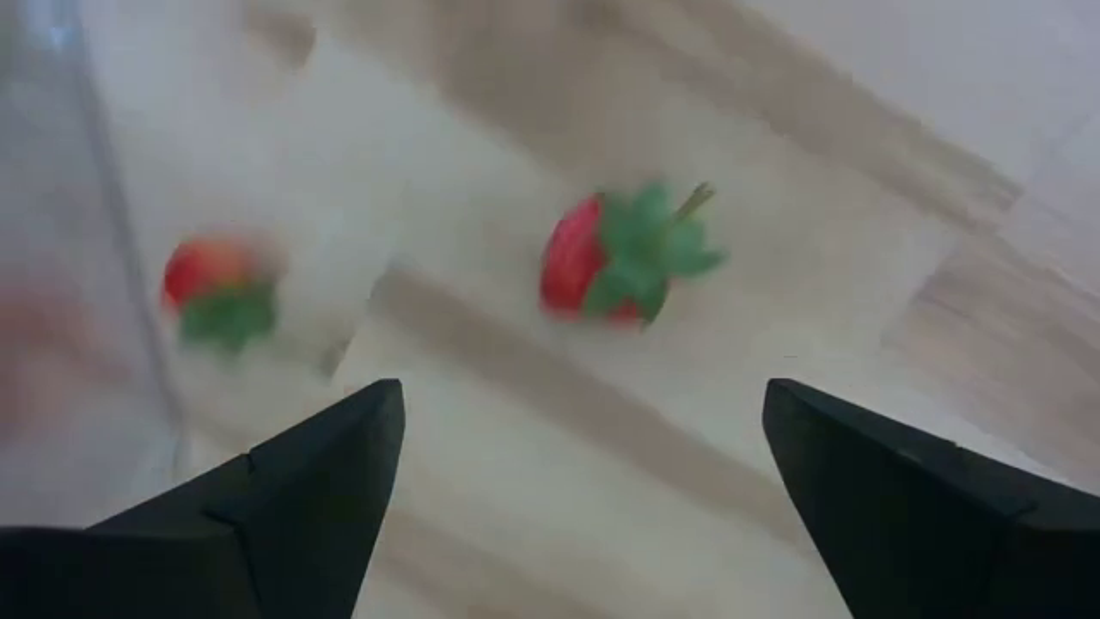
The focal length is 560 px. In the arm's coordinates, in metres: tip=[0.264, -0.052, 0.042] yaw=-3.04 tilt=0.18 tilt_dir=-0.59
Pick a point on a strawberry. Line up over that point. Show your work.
Strawberry: pixel (621, 258)
Where the gripper would land: (611, 329)
Error right in the image ≈ 0.002 m
Error up in the image ≈ 0.024 m
Image right, in the arm's axes = (cos(yaw), sin(yaw)) = (cos(-3.04), sin(-3.04)) = (-0.995, -0.101)
Image up, in the arm's axes = (-sin(yaw), cos(yaw)) = (0.101, -0.995)
Move = error right * image right + error up * image up = 0.002 * (-0.995, -0.101) + 0.024 * (0.101, -0.995) = (0.000, -0.024) m
Goal = tip + move = (0.264, -0.052) + (0.000, -0.024) = (0.264, -0.076) m
Distance to move = sqrt(0.000^2 + (-0.024)^2) = 0.024 m
Lined up before the move (within 0.02 m)? 0.024 >= 0.02, so no
